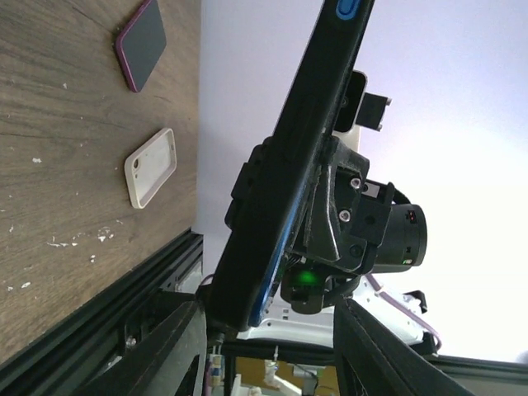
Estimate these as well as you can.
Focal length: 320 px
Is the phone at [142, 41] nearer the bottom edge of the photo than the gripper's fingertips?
no

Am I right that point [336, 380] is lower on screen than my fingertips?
yes

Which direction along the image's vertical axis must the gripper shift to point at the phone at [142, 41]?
up

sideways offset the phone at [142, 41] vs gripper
6.6 inches left

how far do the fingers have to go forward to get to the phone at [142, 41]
roughly 15.8 inches

